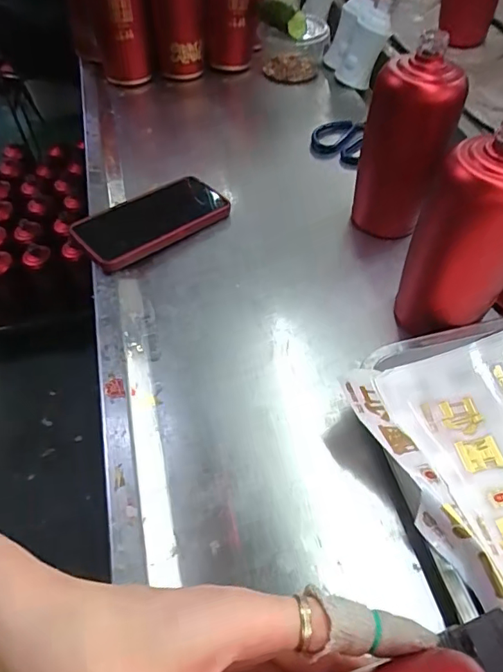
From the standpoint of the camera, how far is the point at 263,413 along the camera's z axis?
0.404m

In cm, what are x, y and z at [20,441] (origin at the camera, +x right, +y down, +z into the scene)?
(-56.3, 25.7, 119.9)

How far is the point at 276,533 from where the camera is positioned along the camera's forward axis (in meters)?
0.345

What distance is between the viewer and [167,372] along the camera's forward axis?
431 mm

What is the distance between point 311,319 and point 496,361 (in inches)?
6.45

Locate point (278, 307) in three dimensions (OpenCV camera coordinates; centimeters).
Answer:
(2.6, -2.8, 48.2)

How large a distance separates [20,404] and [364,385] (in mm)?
1090

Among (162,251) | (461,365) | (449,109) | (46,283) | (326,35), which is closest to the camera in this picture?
(461,365)

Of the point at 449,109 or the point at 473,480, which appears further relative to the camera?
the point at 449,109

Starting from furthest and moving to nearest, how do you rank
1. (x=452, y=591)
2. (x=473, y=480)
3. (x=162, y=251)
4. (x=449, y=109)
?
(x=162, y=251) → (x=449, y=109) → (x=473, y=480) → (x=452, y=591)

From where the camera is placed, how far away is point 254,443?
386 mm

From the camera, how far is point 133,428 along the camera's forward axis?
39.0 cm

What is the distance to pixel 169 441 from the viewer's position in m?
0.391

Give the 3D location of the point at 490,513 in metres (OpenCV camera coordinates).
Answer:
(0.168, 0.125, 0.348)

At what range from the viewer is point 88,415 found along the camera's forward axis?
1185mm

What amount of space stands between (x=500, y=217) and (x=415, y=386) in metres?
0.144

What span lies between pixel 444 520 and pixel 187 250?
0.363 m

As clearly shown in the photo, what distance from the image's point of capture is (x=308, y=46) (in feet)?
2.750

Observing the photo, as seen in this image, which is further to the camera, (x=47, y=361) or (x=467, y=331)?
(x=47, y=361)

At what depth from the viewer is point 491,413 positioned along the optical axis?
15.50 inches

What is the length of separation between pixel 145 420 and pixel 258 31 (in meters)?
0.736

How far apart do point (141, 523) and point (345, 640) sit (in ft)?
0.604

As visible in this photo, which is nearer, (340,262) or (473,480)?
(473,480)
